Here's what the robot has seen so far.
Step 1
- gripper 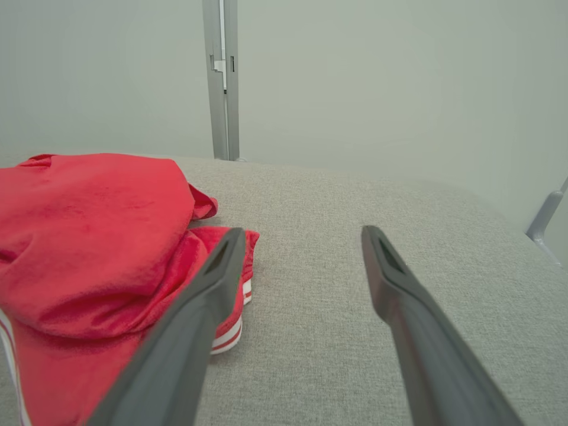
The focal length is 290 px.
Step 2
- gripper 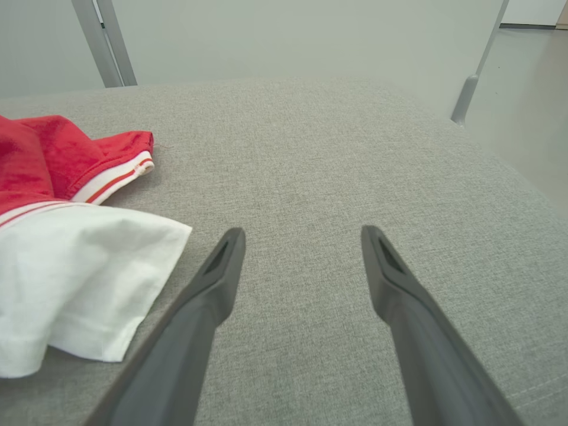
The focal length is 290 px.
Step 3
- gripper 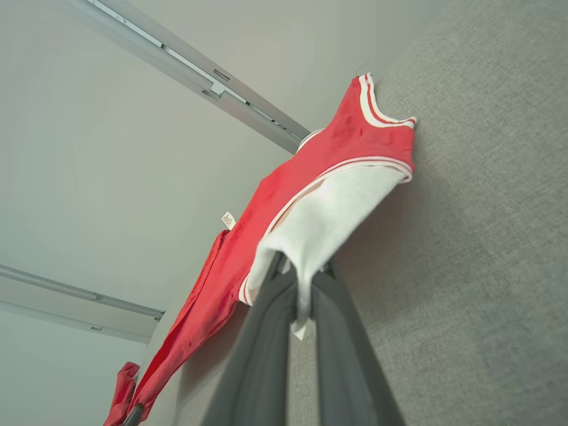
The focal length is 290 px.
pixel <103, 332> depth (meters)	1.103
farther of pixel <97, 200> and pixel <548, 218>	pixel <97, 200>
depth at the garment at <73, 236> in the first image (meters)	0.178
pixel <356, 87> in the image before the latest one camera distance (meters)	0.422
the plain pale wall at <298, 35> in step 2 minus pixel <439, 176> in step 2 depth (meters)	0.439
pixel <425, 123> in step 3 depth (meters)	0.235
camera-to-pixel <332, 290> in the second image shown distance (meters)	0.183
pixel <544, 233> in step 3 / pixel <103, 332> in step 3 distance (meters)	1.341
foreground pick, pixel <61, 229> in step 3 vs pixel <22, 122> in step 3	pixel <22, 122> in step 3
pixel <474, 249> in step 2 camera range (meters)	0.208
